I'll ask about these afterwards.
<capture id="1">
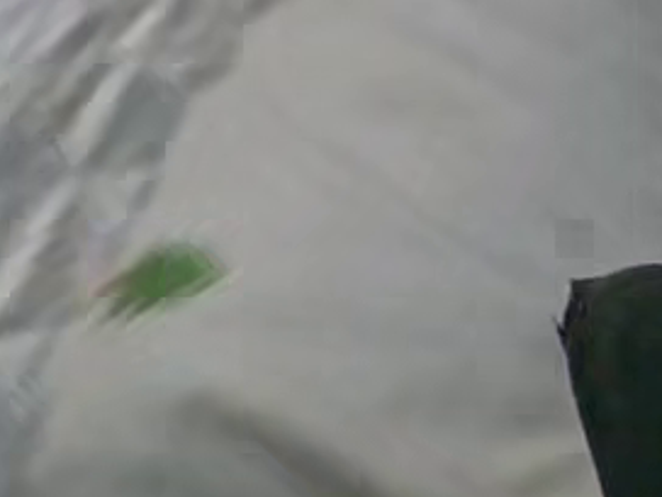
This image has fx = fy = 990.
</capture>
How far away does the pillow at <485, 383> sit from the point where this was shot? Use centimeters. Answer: Roughly 30.7 cm
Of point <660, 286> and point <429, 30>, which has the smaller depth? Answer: Point <660, 286>
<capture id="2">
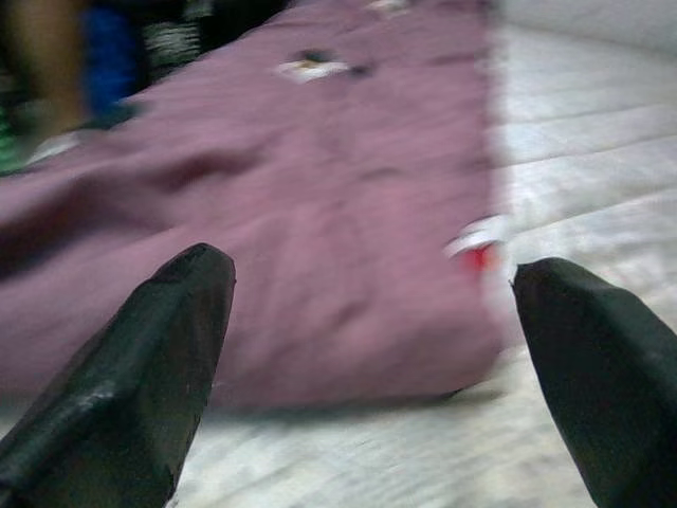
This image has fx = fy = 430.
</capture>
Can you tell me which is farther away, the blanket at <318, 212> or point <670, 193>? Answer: Point <670, 193>
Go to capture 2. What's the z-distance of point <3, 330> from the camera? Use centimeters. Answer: Roughly 15.4 cm
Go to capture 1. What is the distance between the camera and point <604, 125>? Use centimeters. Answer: Roughly 37.6 cm
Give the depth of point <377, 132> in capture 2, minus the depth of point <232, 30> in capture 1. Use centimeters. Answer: -28.5 cm
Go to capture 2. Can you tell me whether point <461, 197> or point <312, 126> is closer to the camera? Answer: Point <461, 197>
